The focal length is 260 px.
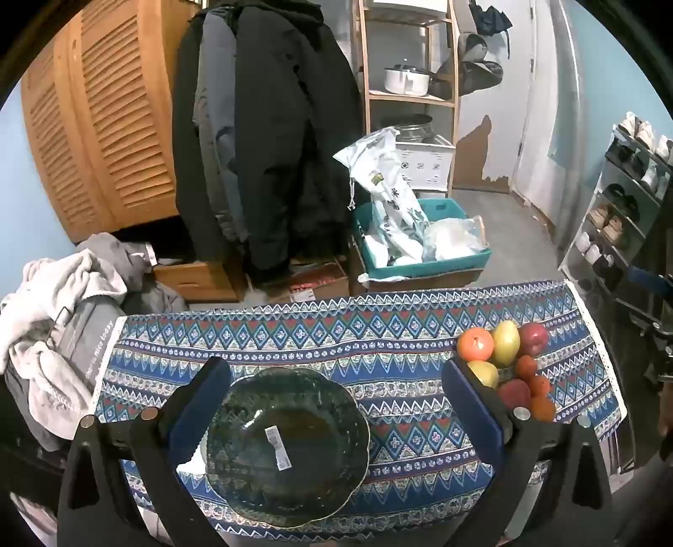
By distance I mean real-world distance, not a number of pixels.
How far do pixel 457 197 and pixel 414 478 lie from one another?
1.681 metres

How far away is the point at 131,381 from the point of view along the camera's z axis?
376 millimetres

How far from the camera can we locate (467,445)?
0.301 meters

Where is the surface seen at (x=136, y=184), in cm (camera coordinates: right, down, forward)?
(-61.1, -30.4, 57.5)

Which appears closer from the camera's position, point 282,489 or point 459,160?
point 282,489

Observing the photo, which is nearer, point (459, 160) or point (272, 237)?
point (272, 237)

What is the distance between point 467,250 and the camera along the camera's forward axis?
2.082ft

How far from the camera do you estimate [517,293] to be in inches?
18.78

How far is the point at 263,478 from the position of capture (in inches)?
11.33

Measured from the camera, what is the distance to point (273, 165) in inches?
19.32

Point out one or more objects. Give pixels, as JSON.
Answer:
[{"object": "dark green glass bowl", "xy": [286, 446]}, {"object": "shoe rack", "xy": [618, 211]}]

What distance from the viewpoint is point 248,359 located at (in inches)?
17.25

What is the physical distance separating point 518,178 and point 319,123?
5.815 ft

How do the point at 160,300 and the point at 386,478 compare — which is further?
the point at 160,300

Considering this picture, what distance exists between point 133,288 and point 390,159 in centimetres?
89.8

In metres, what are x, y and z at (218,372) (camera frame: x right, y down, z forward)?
(-0.046, 0.035, 0.091)

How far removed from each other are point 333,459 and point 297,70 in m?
0.757

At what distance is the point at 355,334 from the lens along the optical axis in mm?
434
